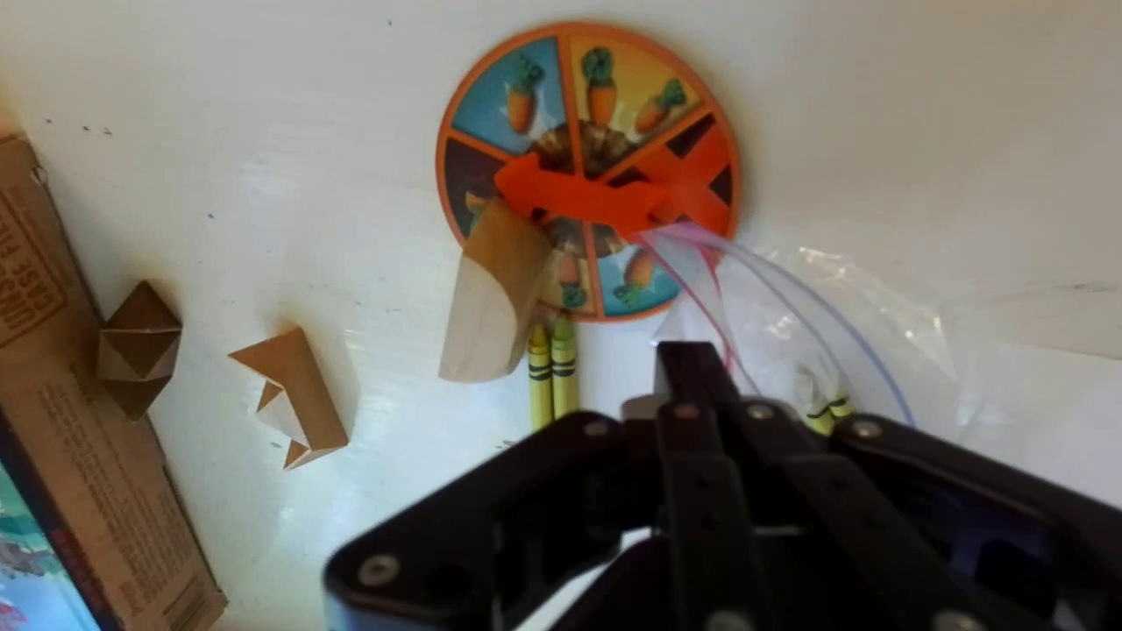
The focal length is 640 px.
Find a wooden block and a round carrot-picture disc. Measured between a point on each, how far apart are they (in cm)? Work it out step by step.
Wooden block: pixel (508, 248), depth ≈ 19.7 cm
Round carrot-picture disc: pixel (578, 86), depth ≈ 18.2 cm
Difference in the image plane ≈ 4.9 cm
Depth difference = 19.7 − 18.2 = 1.5 cm
Straight-line distance = √(difference in the image plane² + depth difference²) = √(4.9² + 1.5²) = 5.1 cm
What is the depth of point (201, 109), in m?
0.220
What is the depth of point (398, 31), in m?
0.190
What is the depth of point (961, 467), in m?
0.108
